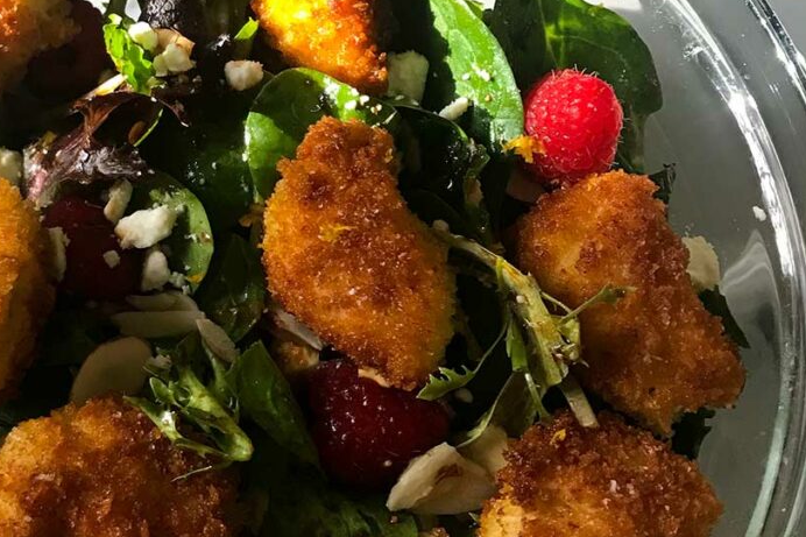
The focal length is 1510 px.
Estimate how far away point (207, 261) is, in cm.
25.0
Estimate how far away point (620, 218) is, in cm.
23.6
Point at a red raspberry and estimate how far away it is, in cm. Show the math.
Pixel: (369, 426)
Opposite edges: (310, 398), (424, 452)
Span in pixels = √((424 − 310)² + (452 − 398)²) = 126 px
Real span ≈ 2.0 cm
Depth = focal length × real span ÷ span in pixels = 1510 × 2.0 ÷ 126 = 24.0 cm
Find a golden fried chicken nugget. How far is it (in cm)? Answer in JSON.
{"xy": [107, 514], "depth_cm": 22.6}
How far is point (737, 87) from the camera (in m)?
0.27
